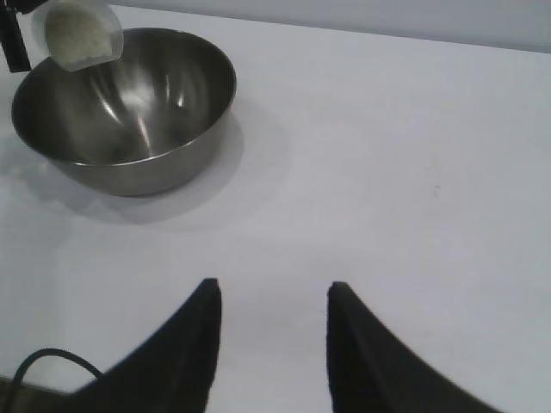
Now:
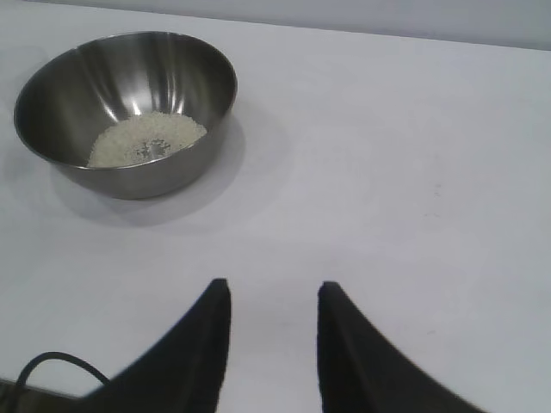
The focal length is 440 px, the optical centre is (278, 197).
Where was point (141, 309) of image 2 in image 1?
[137, 306]
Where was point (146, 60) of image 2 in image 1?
[146, 58]
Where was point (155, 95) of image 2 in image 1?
[154, 93]
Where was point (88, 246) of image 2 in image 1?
[84, 243]
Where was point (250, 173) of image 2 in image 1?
[248, 172]
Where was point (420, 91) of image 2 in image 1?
[420, 92]
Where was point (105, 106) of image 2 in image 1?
[104, 103]
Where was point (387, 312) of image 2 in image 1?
[384, 313]
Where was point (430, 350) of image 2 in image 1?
[425, 351]
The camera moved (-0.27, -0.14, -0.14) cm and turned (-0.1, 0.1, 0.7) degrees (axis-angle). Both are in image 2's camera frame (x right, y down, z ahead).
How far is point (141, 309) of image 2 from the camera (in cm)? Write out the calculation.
Same point in image 1: (137, 306)
Lens distortion: small
With the camera's turn undone = (137, 306) rotated by (0.1, -0.1, -0.7) degrees = (138, 307)
Parallax in x = 138 - 141 = -3 px, too small to triangulate
Depth ≈ 36.1 cm
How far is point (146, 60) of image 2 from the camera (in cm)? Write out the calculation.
Same point in image 1: (146, 58)
Lens distortion: small
With the camera's turn undone = (146, 58) rotated by (0.1, -0.1, -0.7) degrees = (143, 59)
Parallax in x = 143 - 146 = -3 px, too small to triangulate
Depth ≈ 50.2 cm
